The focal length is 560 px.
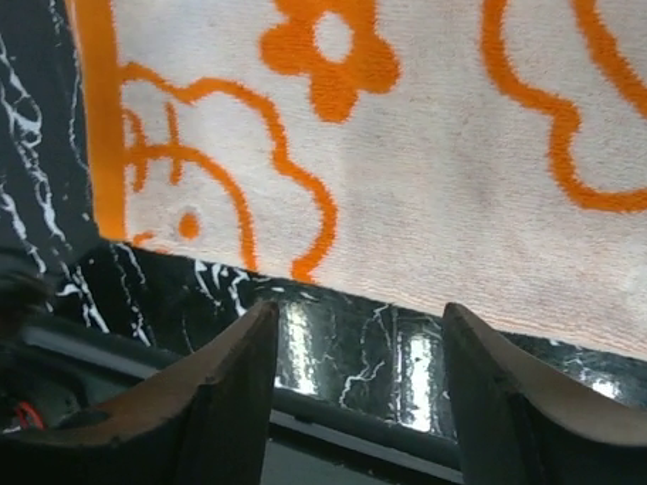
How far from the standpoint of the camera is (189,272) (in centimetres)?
29.0

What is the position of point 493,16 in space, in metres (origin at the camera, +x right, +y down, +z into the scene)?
(0.046, -0.062, 0.149)

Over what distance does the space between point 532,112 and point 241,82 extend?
10.2cm

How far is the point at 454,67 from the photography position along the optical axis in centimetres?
16.0

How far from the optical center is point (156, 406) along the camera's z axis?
82mm

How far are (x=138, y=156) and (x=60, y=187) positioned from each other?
0.093 metres

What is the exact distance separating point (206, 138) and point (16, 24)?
0.123m

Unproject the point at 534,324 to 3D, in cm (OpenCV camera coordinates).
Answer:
(7.2, 2.8, 18.4)

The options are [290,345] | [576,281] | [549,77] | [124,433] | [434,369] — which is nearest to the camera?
[124,433]

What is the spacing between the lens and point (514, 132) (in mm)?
160

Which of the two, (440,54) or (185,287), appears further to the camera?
(185,287)

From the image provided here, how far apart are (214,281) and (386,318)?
9.4 cm

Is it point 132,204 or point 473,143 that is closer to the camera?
point 473,143

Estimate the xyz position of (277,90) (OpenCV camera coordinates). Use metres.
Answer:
(-0.016, -0.053, 0.195)

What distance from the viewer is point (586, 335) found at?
177 mm

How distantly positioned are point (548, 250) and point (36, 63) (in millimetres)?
245

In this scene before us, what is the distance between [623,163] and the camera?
149mm

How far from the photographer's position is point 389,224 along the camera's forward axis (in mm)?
197

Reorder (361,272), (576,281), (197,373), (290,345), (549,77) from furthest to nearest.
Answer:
(290,345)
(361,272)
(576,281)
(549,77)
(197,373)

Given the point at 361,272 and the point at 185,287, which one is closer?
the point at 361,272

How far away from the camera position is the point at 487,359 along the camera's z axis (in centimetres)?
10.0

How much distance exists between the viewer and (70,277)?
343 mm

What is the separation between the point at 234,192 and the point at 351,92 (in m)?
0.068
